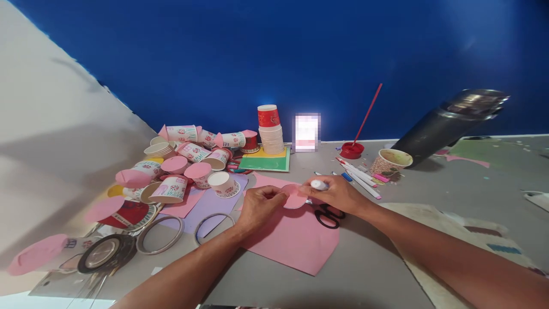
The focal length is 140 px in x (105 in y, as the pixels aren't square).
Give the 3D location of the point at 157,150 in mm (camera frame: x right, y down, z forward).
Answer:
(-327, -21, 400)

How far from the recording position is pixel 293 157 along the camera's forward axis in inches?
18.39

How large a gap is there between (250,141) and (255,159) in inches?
3.16

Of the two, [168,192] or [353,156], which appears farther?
[353,156]

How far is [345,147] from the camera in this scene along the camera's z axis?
44.2cm

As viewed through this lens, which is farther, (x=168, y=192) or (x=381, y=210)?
(x=168, y=192)

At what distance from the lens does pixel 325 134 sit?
0.49 metres

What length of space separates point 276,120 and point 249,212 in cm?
31.2

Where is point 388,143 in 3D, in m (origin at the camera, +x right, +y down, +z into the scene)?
(0.434, -0.062, 0.502)

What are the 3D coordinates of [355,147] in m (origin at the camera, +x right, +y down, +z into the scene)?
(0.276, -0.037, 0.441)

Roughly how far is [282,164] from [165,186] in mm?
321

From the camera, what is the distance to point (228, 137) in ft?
1.35

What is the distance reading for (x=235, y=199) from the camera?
13.61 inches

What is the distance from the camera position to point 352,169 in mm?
396

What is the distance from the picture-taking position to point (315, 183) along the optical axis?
0.24 meters

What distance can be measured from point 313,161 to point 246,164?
21.8cm

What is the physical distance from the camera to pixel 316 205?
1.047ft

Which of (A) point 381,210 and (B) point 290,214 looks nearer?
(A) point 381,210

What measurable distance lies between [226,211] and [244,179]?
0.368 ft

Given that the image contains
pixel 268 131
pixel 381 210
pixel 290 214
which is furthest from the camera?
pixel 268 131

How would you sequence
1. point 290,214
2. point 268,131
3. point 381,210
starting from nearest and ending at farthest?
point 381,210 → point 290,214 → point 268,131

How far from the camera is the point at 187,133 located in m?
0.38

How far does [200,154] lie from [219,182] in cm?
13.9
